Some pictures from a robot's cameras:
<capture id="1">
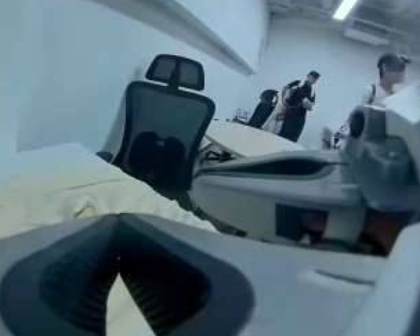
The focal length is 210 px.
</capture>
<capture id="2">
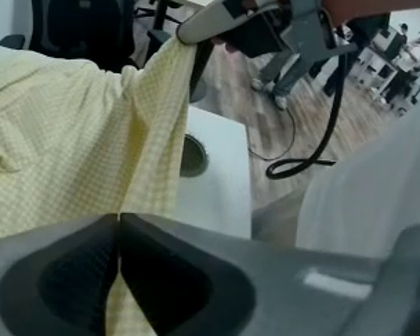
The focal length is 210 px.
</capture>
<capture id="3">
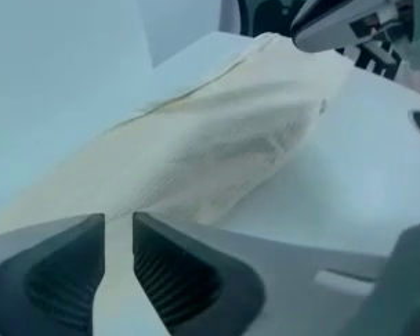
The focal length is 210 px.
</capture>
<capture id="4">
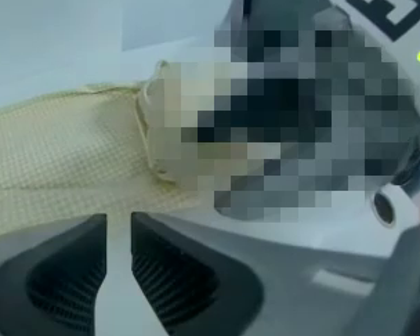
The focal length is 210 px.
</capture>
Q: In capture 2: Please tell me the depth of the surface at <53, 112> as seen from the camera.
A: 7.2 in
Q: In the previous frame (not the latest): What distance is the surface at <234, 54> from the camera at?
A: 17.0 in
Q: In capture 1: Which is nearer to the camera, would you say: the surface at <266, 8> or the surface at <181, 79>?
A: the surface at <181, 79>
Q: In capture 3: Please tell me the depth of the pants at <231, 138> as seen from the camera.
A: 11.7 in
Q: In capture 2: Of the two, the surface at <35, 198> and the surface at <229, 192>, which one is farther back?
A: the surface at <229, 192>
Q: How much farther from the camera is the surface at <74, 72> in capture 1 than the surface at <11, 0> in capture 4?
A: 20.9 in
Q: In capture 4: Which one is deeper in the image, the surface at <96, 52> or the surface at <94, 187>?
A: the surface at <96, 52>
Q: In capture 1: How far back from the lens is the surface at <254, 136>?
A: 64.4 in
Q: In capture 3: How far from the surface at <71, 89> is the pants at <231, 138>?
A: 10.8 in
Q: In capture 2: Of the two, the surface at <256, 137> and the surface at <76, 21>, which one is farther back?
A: the surface at <256, 137>
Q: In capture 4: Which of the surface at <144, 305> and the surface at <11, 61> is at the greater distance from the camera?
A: the surface at <11, 61>
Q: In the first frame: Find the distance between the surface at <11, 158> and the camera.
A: 15.8 in
